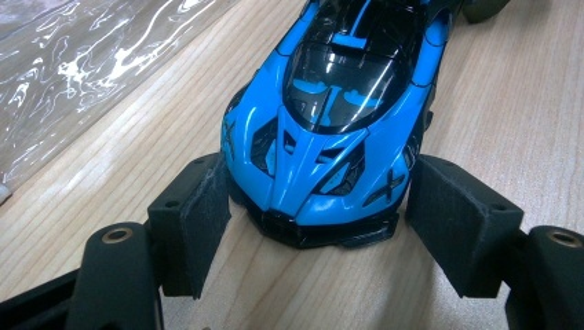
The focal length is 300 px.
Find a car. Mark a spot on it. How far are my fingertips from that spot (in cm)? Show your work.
Where the fingertips would meet: at (317, 185), depth ≈ 11.4 cm
Car: at (327, 118), depth ≈ 8.9 cm
Forward = object depth - fingertip depth = 8.9 - 11.4 = -2.5 cm
Right of the fingertips ≈ 0.1 cm
Down from the fingertips ≈ -2.1 cm
Total distance = √(forward² + right² + down²) = √((-2.5)² + 0.1² + (-2.1)²) = 3.3 cm
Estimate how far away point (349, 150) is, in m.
0.09
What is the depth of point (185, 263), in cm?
6.9
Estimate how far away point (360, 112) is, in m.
0.09
